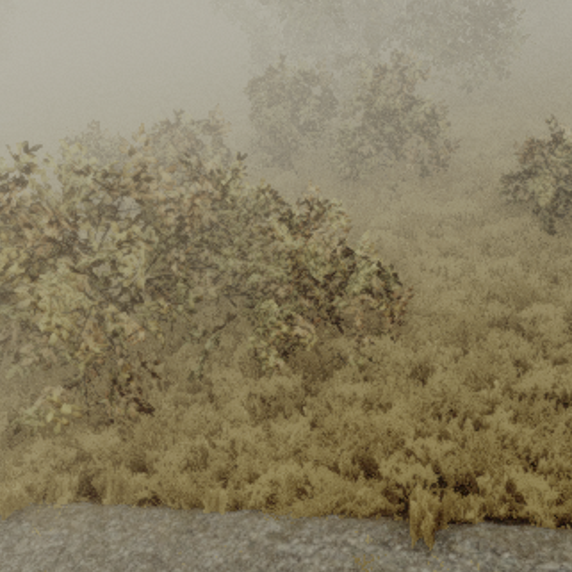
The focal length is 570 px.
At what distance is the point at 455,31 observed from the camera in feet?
73.2

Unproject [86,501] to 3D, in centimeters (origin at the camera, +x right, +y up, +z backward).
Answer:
(-229, -256, -680)

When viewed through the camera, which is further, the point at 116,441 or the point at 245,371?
the point at 245,371

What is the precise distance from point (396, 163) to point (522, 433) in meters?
10.8

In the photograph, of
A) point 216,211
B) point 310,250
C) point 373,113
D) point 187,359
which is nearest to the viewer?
point 310,250

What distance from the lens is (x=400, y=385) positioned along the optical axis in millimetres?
7083

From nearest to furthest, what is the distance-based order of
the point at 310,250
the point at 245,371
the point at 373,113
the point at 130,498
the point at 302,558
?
the point at 302,558 < the point at 130,498 < the point at 310,250 < the point at 245,371 < the point at 373,113

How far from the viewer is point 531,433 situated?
624cm

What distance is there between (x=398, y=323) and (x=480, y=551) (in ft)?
14.0

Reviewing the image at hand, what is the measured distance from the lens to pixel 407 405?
6.76 m

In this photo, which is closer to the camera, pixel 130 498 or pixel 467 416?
pixel 130 498

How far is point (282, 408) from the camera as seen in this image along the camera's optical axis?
7922 mm

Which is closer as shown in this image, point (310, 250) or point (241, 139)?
point (310, 250)

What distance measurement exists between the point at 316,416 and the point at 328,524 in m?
2.26

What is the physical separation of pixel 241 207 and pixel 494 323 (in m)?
4.38

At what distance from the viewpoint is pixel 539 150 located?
10.6 meters

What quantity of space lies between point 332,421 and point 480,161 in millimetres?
10596

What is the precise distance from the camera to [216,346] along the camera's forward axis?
9.12 meters

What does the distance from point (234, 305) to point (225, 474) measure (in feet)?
10.9

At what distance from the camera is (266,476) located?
6262mm

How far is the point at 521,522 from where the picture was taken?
5369 mm

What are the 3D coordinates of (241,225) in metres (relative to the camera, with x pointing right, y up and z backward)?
(-0.61, 0.86, -9.14)
